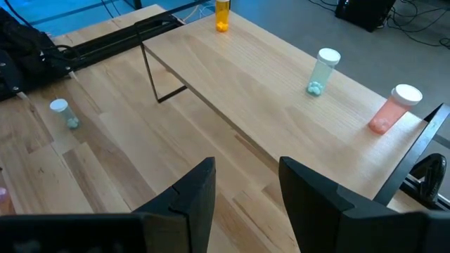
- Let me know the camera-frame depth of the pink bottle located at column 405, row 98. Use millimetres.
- Estimated at 241 mm.
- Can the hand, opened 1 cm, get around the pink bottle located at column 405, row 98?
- no
